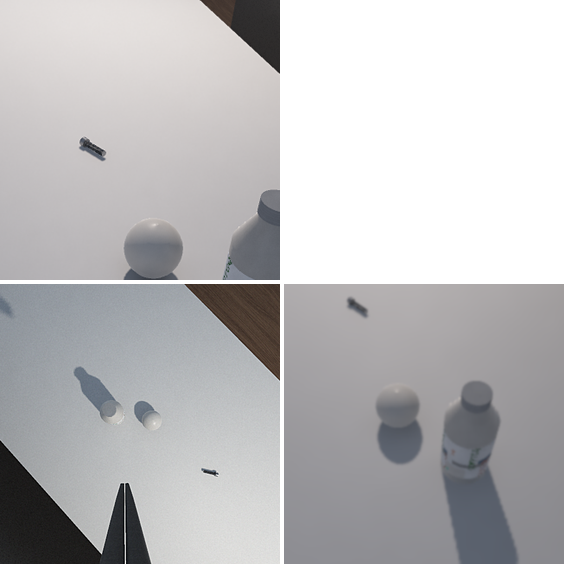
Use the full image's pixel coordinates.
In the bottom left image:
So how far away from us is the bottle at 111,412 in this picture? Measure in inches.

Close to 14.0 inches.

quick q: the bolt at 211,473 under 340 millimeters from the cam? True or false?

false

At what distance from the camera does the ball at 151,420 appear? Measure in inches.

About 17.5 inches from the camera.

